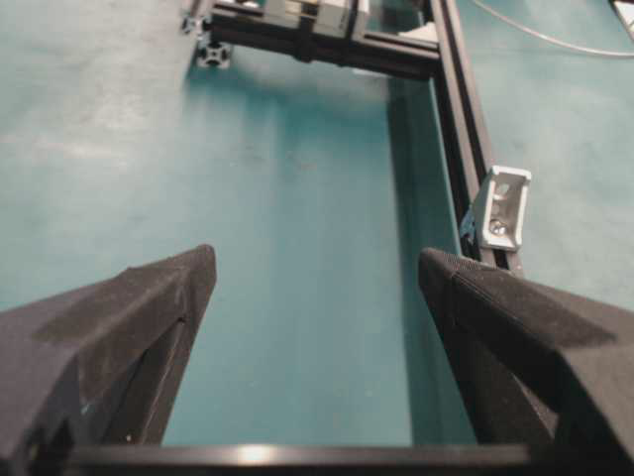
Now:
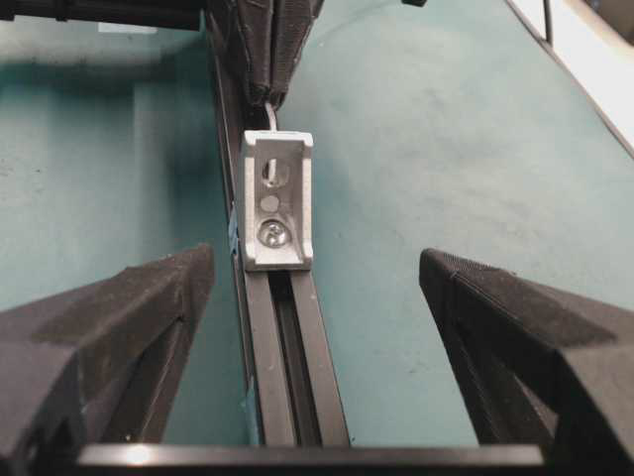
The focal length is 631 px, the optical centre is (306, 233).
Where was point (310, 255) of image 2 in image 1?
[519, 243]
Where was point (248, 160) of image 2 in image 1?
[491, 182]
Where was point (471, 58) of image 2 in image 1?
[622, 120]
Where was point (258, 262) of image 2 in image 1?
[489, 242]
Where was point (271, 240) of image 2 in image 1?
[496, 231]
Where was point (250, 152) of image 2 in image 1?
[493, 178]
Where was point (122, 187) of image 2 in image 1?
[380, 186]
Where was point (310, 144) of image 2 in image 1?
[530, 178]
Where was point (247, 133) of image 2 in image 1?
[494, 167]
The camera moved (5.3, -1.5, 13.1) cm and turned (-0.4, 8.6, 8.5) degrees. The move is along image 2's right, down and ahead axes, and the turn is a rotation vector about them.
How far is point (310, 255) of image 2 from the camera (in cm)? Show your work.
In image 1: (519, 243)
Lens distortion: small
Corrected for the turn = (519, 243) rotated by (0.4, -8.6, -8.5) degrees = (417, 215)
Disparity in x = 417 − 310 = 107 px
Pixels from centre = 417 − 306 = 111 px
Depth = (focal length × move right − pixels from centre × move ahead) / disparity = (631 × 5.3 − 111 × 13.1) / 107 = (3344.3 − 1454.1) / 107 = 1890.2 / 107 = 17.7 cm
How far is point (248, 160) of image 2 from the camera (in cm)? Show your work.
In image 1: (491, 182)
Lens distortion: small
Corrected for the turn = (491, 182) rotated by (0.4, -8.6, -8.5) degrees = (383, 160)
Disparity in x = 383 − 248 = 135 px
Pixels from centre = 383 − 306 = 77 px
Depth = (focal length × move right − pixels from centre × move ahead) / disparity = (631 × 5.3 − 77 × 13.1) / 135 = (3344.3 − 1008.7) / 135 = 2335.6 / 135 = 17.3 cm
